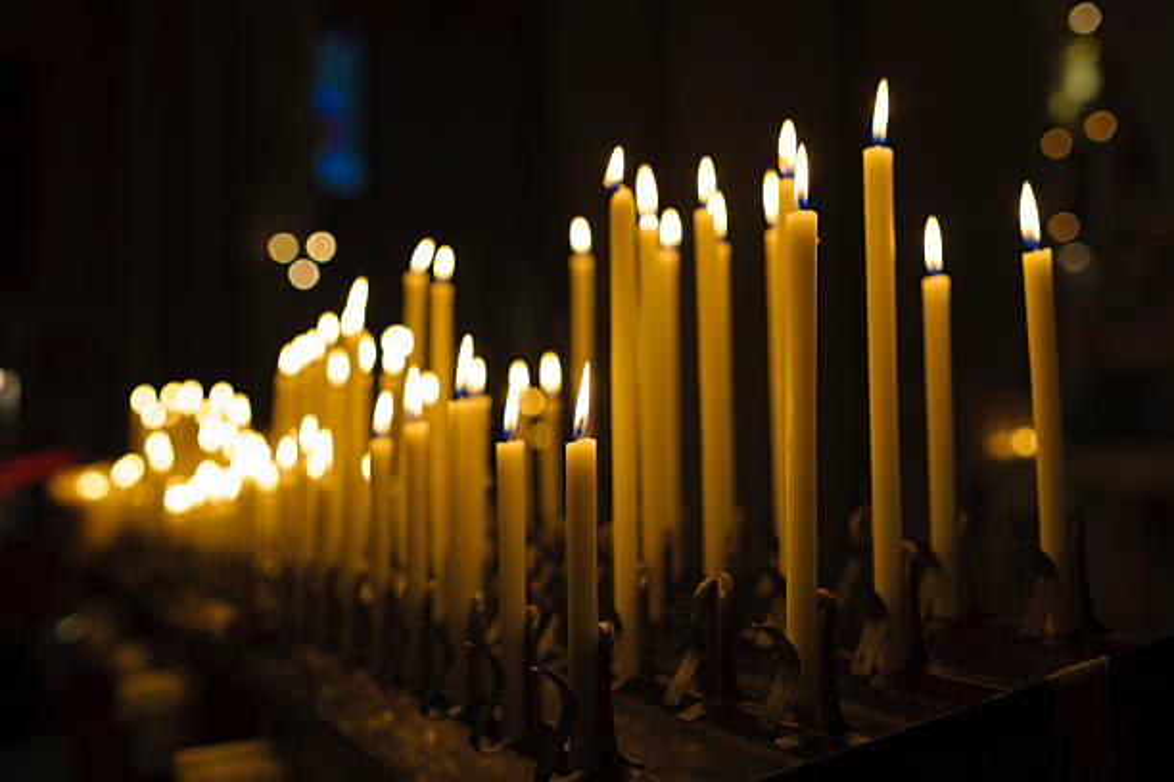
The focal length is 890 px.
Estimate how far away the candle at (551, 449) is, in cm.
94.9
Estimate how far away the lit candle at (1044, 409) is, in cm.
60.1
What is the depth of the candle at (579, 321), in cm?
84.3
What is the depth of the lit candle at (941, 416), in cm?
65.4
